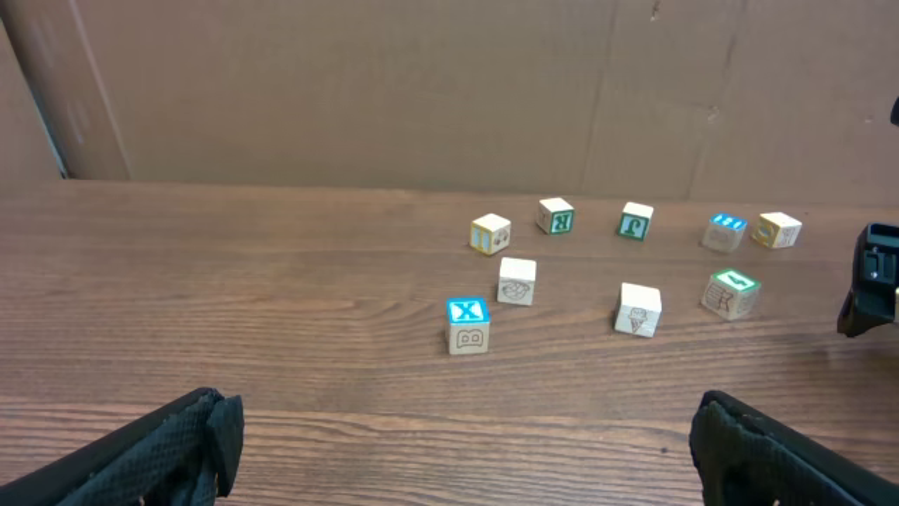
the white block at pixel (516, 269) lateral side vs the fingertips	Right
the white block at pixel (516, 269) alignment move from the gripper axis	5.7 cm to the right, 11.5 cm down
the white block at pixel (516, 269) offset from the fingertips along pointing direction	28.2 cm
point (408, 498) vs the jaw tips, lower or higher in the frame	Lower
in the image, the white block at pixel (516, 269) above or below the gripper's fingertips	Above
